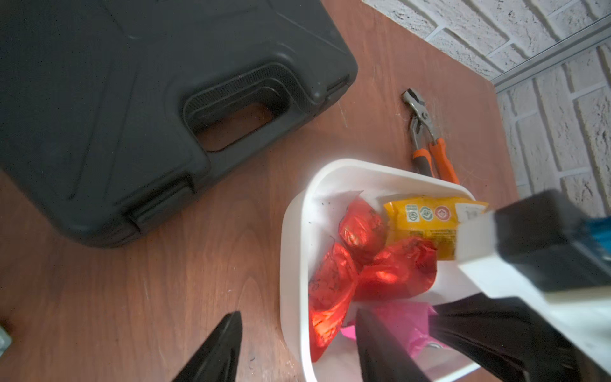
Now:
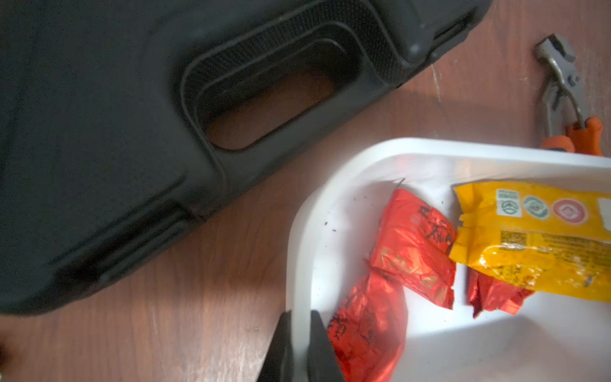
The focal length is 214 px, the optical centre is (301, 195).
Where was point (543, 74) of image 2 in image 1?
[409, 112]
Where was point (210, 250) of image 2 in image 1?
[190, 231]
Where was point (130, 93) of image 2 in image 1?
[158, 113]
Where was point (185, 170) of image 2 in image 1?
[191, 155]
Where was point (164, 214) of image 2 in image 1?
[177, 181]
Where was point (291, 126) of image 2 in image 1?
[249, 136]
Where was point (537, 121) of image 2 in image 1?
[410, 139]
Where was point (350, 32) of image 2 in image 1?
[281, 84]
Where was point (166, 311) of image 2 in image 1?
[156, 280]
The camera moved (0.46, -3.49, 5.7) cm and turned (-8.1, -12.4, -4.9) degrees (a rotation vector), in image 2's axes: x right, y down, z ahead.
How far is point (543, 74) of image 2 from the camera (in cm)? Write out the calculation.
Same point in image 1: (409, 112)
Lens distortion: small, but non-square pixels can throw off triangulation
Estimated depth ≈ 21.4 cm
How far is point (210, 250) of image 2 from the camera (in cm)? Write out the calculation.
Same point in image 1: (190, 231)
Lens distortion: small
With the camera's turn undone = (190, 231) rotated by (8.1, 12.4, 4.9) degrees = (243, 192)
Disparity in y = 192 - 250 = -58 px
Pixels from centre = 192 - 195 = -3 px
Depth = (focal length * move down - pixels from centre * move ahead) / disparity = (214 * (-3.49) - (-3) * 5.7) / (-58) = (-746.86 - (-17.1)) / (-58) = -729.76 / (-58) = 12.6 cm
